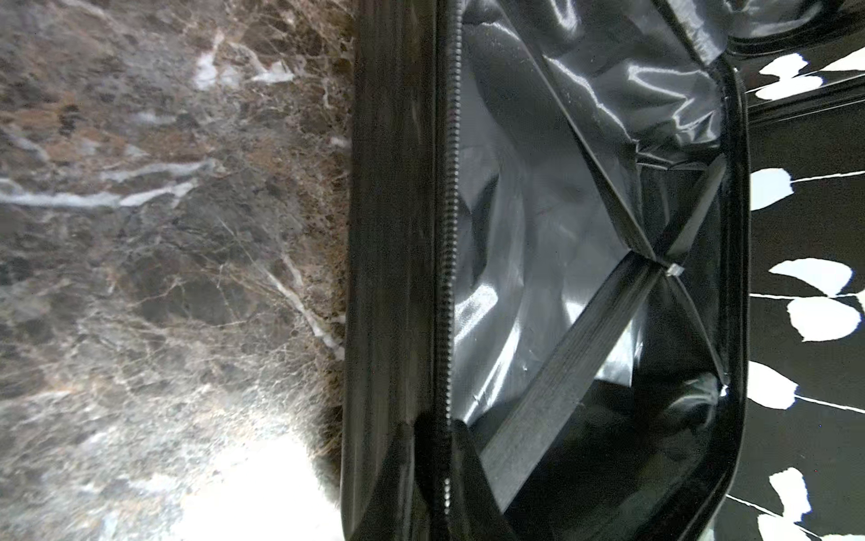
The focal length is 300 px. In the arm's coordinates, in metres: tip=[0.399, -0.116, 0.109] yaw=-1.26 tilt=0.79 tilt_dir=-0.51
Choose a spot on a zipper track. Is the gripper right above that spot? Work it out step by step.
Zipper track: at (439, 418)
Spot straight below the gripper: (375, 398)
Gap right in the image ≈ -0.006 m (measured parallel to the ground, though from here the point appears right of the landing spot)
Gap up in the image ≈ 0.011 m (measured parallel to the ground, though from here the point appears below the landing spot)
Image right, in the arm's axes = (cos(yaw), sin(yaw)) = (cos(-1.26), sin(-1.26)) = (0.306, -0.952)
Image up, in the arm's axes = (-sin(yaw), cos(yaw)) = (0.952, 0.306)
Move = gap right · image right + gap up · image up = -0.006 · (0.306, -0.952) + 0.011 · (0.952, 0.306) = (0.009, 0.009) m
Target = tip + move = (0.399, -0.116) + (0.009, 0.009) = (0.408, -0.107) m
Distance to move = √(0.009² + 0.009²) = 0.013 m
Lined up (within 0.02 m)? 0.013 < 0.02, so yes
